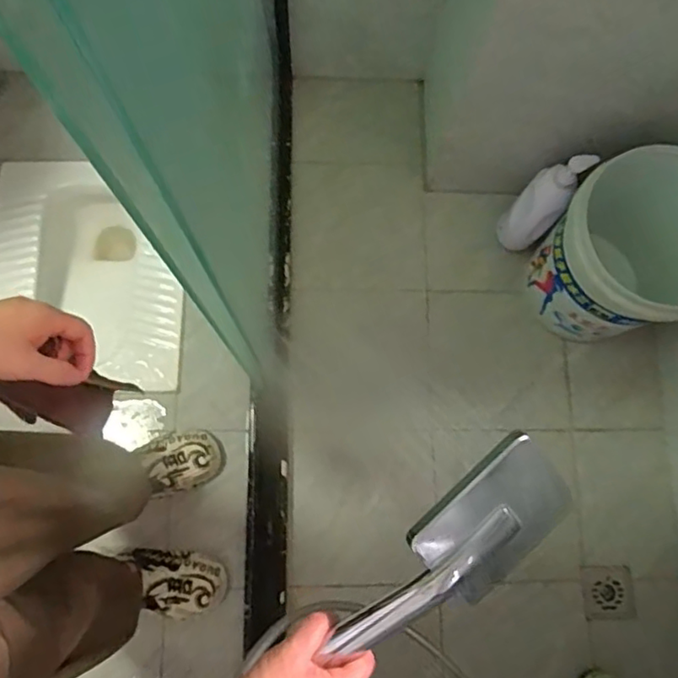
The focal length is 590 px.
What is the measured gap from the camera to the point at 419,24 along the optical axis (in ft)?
3.544

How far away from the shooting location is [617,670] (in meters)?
0.921

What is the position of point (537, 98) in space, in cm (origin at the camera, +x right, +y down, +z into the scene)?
(32.4, -39.2, 95.8)

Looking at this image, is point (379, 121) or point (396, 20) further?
point (379, 121)

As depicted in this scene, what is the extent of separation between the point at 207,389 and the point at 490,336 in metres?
0.552

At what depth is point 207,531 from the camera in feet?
3.461

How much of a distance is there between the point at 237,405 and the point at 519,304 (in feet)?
1.882

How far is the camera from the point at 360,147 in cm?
120.1

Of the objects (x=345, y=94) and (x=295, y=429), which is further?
(x=345, y=94)

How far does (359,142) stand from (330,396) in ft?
1.705

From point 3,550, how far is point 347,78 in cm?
101.2

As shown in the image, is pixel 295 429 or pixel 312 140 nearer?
pixel 295 429

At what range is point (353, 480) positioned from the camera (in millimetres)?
1123

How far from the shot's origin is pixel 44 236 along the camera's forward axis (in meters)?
1.167

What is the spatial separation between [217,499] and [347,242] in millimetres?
547

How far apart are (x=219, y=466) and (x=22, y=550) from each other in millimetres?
458

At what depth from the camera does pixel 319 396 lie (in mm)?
1121

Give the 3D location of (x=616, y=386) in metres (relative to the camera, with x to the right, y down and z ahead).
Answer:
(0.536, 0.092, 1.137)

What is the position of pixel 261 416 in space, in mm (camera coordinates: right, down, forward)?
(-141, 141, 1077)

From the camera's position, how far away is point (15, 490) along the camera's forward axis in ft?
2.086

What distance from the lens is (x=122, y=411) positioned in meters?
1.091
